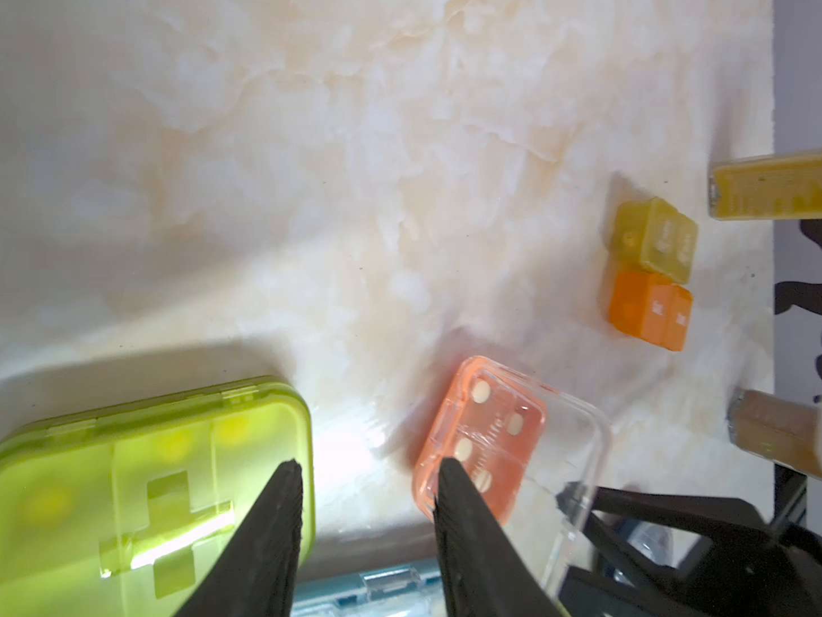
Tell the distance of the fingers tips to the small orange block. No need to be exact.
The straight-line distance between the gripper tips and the small orange block is 25 cm.

